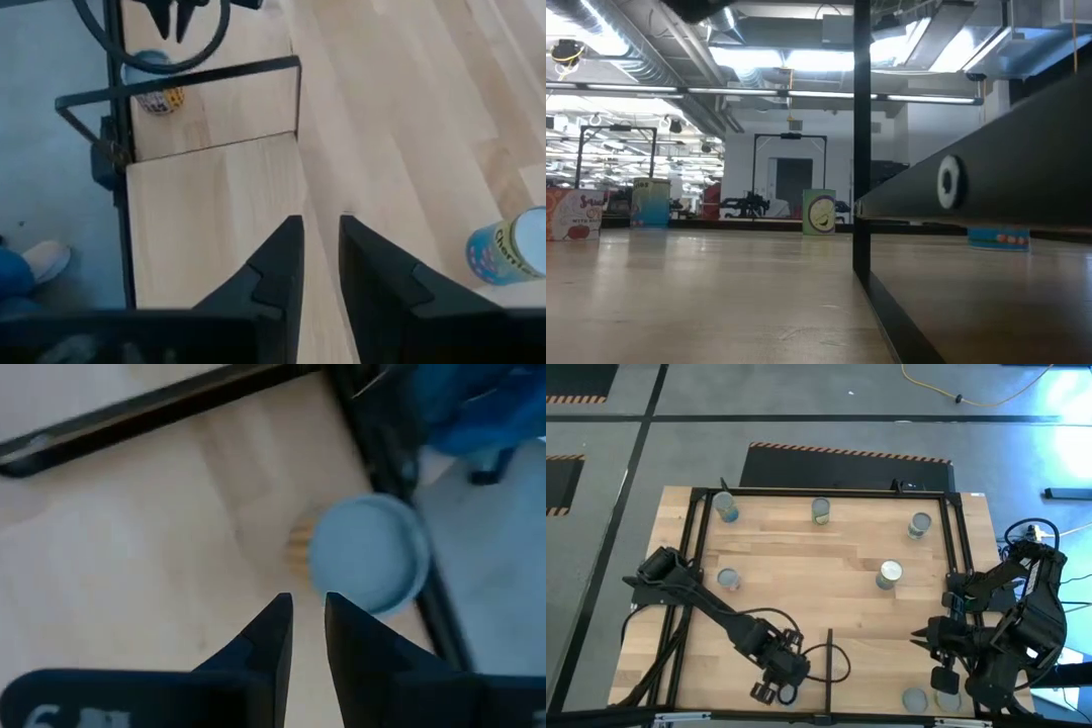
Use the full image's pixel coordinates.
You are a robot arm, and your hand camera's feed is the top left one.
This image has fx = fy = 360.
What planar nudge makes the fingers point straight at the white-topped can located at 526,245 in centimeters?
20.6 cm to the right, then 12.7 cm down.

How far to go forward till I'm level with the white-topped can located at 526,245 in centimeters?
Approximately 19.1 cm.

